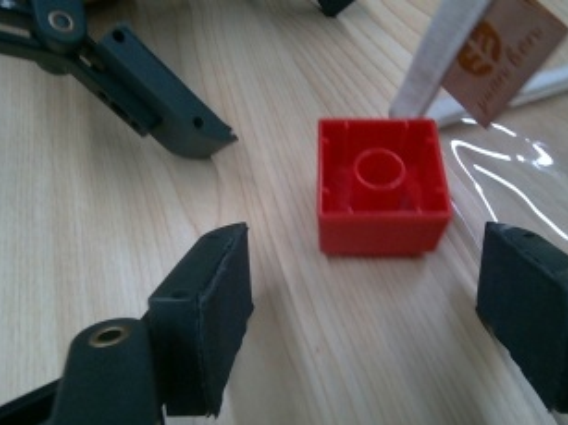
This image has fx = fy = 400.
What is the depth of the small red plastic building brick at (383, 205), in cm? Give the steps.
Physical span ~ 3.5 cm
Edge pixels: (383, 121), (383, 254)
Span in the image = 254 - 121 = 133 px
Depth = focal length * physical span / span in the image = 400 * 3.5 / 133 = 10.5 cm
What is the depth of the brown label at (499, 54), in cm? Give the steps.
Physical span ~ 1.7 cm
Edge pixels: (472, 31), (527, 78)
Span in the image = sqrt((527 - 472)**2 + (78 - 31)**2) = 72 px
Depth = focal length * physical span / span in the image = 400 * 1.7 / 72 = 9.4 cm
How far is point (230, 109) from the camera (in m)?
0.144
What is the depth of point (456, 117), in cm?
13.3
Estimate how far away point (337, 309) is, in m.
0.106
